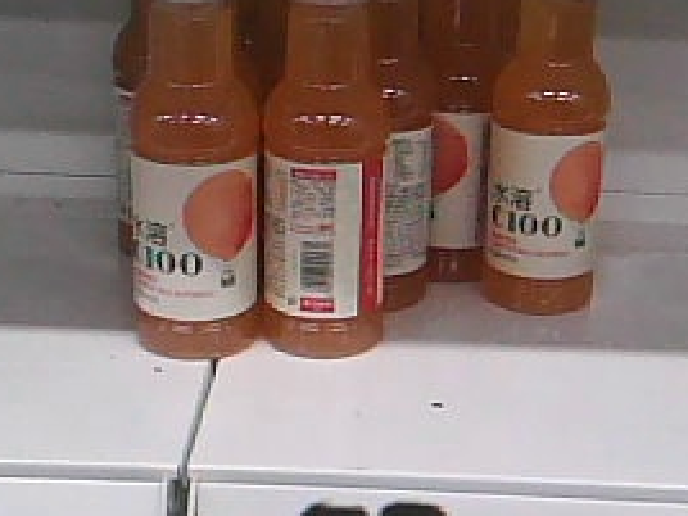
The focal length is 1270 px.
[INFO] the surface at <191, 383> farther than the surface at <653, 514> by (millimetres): 82
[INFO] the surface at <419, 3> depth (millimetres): 697
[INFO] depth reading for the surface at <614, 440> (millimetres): 586
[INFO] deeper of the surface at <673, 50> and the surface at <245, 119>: surface at <673, 50>
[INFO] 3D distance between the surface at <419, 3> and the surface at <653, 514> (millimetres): 308
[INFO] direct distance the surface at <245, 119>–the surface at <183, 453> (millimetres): 164
